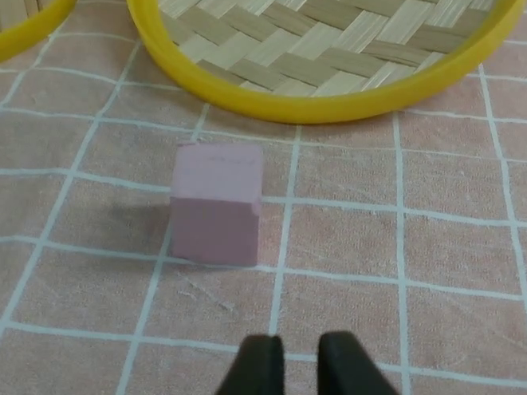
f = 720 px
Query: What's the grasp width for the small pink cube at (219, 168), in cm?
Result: approx. 3.3 centimetres
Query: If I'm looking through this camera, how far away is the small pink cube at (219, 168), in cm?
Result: approx. 27.9 centimetres
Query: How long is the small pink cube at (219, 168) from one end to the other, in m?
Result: approx. 0.048 metres
